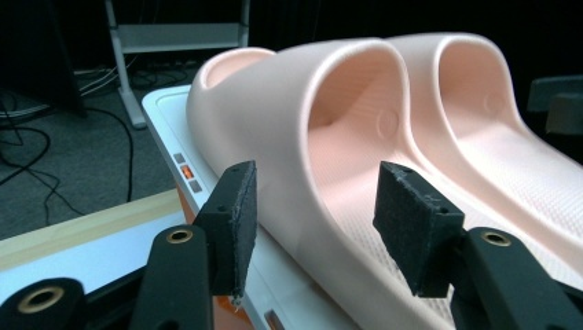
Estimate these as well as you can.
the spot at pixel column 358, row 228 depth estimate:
12.3 cm
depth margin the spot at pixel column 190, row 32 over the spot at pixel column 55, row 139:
38.1 cm
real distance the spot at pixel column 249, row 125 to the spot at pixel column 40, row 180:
144.7 cm
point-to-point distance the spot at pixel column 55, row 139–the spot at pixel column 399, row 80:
168.3 cm
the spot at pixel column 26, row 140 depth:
134.1 cm
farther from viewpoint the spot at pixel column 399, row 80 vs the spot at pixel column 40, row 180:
The spot at pixel column 40, row 180
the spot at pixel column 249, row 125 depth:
14.1 cm
